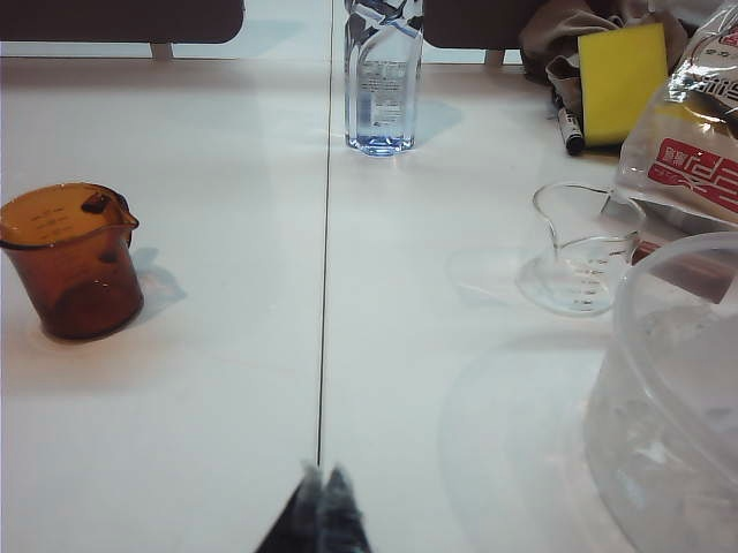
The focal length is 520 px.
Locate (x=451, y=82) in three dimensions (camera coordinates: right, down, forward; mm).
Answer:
(87, -221, 602)

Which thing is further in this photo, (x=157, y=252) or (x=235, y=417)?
(x=157, y=252)

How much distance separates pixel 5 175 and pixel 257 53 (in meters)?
0.359

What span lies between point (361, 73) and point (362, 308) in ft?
0.710

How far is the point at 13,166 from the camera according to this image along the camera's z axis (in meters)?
0.410

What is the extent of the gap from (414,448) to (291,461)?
0.053 metres

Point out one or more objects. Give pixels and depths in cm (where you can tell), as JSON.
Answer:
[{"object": "plastic bag", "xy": [692, 138], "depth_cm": 33.6}, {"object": "amber cup", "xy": [73, 259], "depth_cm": 24.2}, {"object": "clear measuring cup", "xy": [582, 244]}, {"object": "large clear container", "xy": [680, 393]}, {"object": "yellow sponge", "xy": [623, 81], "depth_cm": 45.4}]

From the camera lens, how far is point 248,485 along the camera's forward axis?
0.211 metres

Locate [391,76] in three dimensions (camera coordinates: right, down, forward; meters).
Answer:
(0.012, -0.155, 0.410)

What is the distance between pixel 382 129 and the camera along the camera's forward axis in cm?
43.8

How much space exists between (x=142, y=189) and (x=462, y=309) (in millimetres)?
255

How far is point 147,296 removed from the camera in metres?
0.298

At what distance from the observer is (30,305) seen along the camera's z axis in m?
0.288

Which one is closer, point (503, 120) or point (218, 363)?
point (218, 363)

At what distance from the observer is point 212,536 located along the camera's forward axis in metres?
0.195

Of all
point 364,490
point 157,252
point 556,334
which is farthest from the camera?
point 157,252

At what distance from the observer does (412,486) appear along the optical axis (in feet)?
0.698

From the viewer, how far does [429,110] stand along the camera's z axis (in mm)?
536
